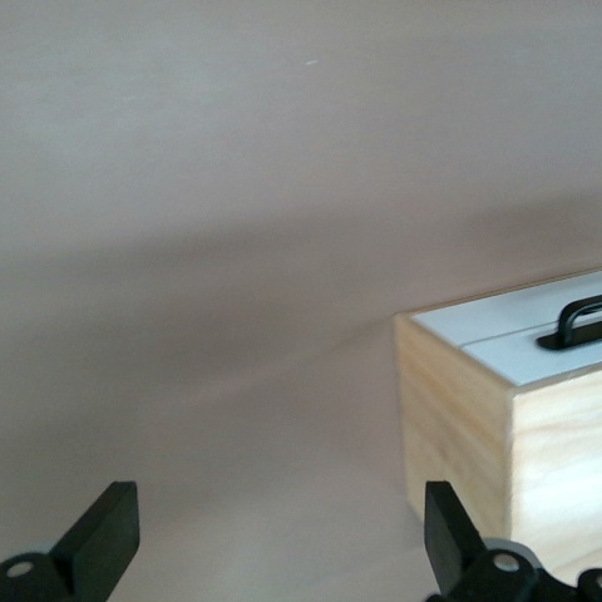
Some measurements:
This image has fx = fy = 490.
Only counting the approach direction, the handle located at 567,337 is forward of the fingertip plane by 9.8 inches.
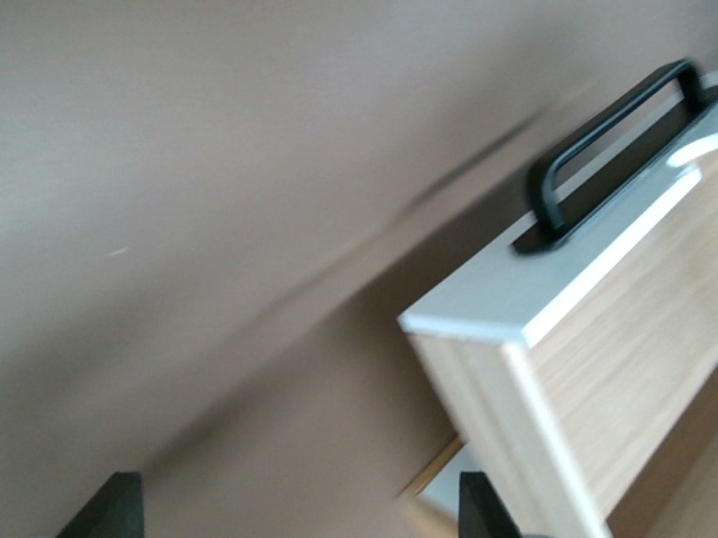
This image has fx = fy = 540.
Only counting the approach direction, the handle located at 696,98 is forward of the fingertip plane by 6.8 inches.
